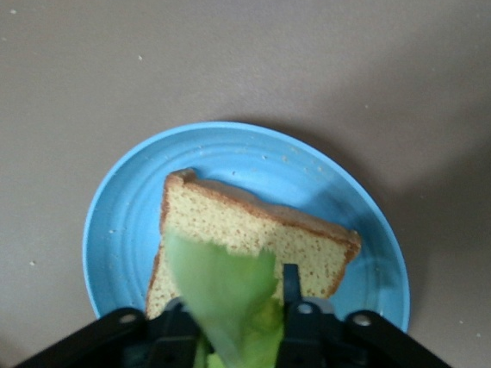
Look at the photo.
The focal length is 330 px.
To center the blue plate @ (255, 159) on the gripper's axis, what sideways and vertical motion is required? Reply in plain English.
0.2 centimeters to the left and 5.9 centimeters up should do it.
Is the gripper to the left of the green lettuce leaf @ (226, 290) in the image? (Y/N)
N
